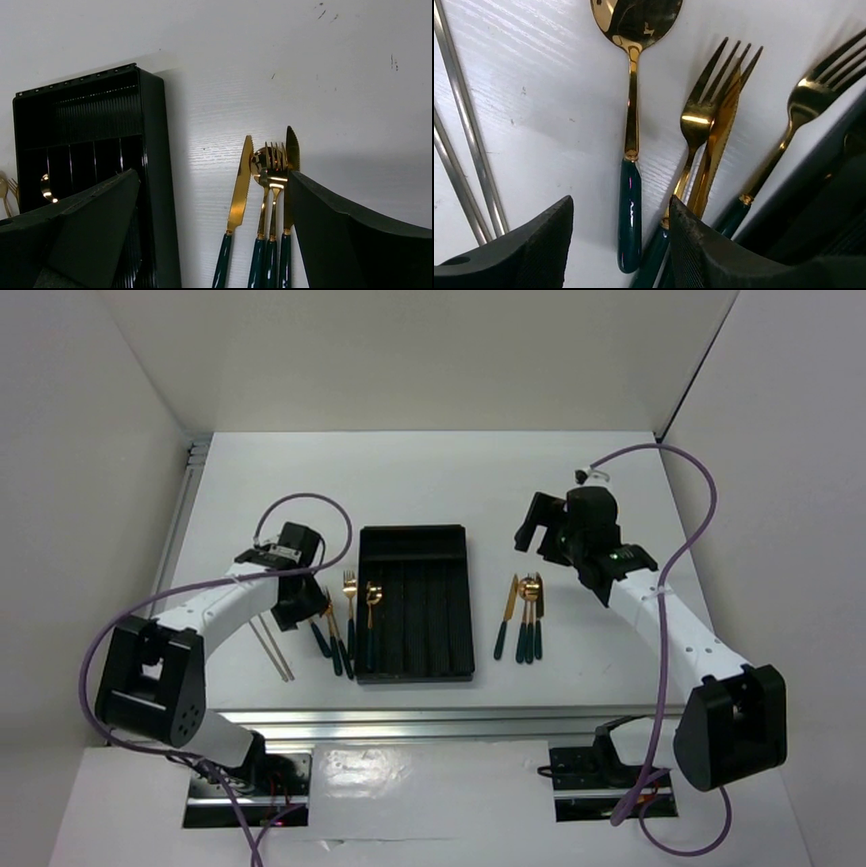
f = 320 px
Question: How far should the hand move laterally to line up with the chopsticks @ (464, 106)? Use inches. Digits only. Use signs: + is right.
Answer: -3.1

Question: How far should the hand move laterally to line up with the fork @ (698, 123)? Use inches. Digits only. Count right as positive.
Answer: 1.6

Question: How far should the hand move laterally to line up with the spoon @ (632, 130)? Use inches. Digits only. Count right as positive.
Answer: 0.2

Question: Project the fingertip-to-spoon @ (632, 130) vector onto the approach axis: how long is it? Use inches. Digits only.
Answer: 1.5

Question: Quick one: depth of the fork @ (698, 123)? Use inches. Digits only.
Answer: 6.6

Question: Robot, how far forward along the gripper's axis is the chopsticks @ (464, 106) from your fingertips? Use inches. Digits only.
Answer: 1.6

